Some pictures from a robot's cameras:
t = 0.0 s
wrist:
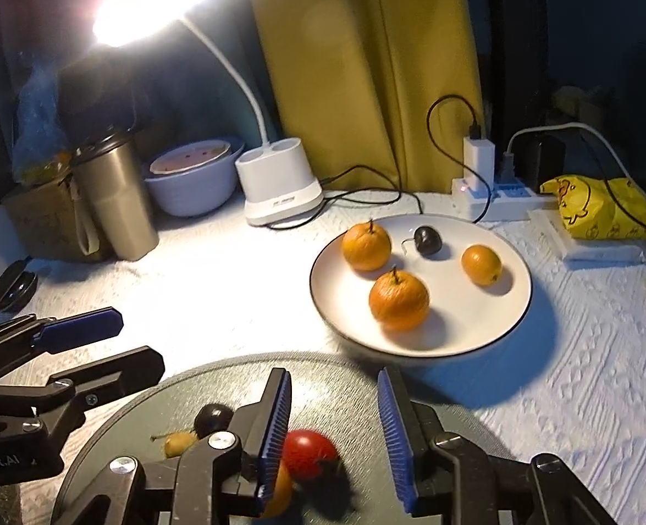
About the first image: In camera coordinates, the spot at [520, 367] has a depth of 7.8 inches.
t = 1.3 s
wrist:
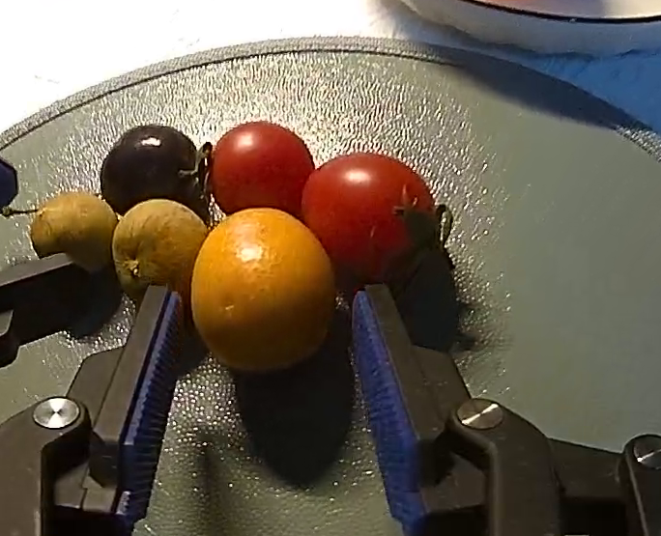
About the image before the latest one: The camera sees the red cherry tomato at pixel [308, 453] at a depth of 5.9 inches.
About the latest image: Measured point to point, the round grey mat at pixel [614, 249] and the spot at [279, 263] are 3.5 inches apart.
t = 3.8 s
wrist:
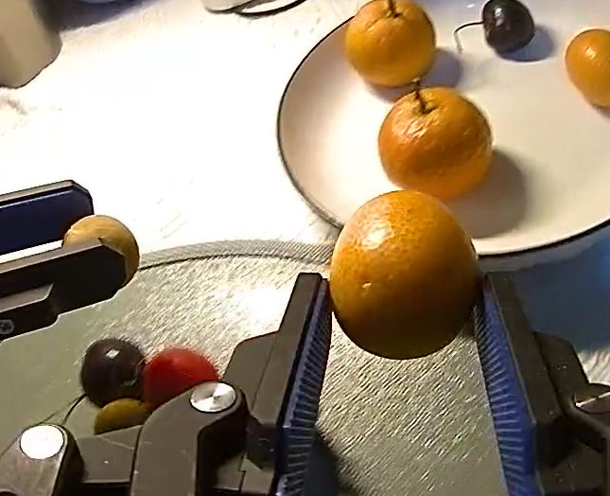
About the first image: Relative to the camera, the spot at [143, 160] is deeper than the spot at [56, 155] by 4.6 inches.
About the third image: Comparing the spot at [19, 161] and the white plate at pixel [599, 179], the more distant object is the spot at [19, 161].
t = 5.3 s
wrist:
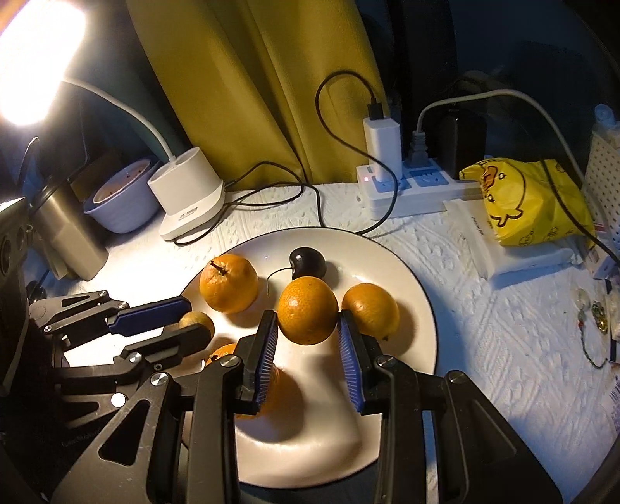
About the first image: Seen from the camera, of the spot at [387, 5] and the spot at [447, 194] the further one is the spot at [447, 194].
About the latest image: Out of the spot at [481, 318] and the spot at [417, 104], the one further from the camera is the spot at [417, 104].
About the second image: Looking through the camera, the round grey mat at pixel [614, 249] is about 5.8 inches away.
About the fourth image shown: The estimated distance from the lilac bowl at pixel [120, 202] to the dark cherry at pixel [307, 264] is 11.2 inches.
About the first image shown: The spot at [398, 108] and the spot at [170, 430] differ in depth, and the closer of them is the spot at [170, 430].
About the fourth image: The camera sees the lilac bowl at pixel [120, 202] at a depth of 9.9 inches.
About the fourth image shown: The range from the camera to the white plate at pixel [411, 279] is 5.3 inches.
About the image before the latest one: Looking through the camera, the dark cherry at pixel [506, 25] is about 9.9 inches away.
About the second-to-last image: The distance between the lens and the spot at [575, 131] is 8.7 inches.
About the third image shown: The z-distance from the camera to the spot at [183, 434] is 3.1 inches.
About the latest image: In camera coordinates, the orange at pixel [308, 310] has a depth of 4.3 inches.
